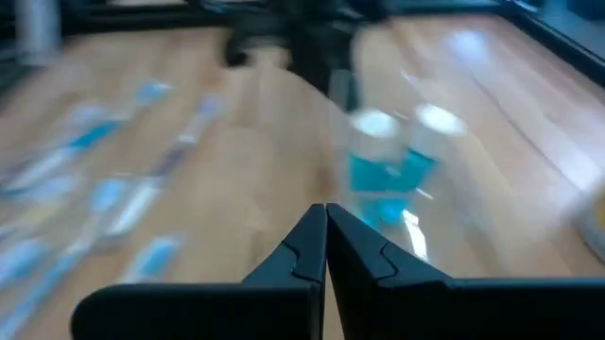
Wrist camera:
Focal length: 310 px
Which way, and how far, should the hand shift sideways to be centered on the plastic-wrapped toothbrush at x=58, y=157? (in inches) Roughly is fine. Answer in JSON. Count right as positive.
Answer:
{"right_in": -10}
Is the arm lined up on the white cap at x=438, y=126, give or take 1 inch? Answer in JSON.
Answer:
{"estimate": false}
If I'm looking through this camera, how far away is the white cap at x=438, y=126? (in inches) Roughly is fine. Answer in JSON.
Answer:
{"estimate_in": 7}
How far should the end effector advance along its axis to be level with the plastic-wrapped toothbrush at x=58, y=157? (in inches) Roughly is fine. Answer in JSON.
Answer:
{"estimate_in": 7}
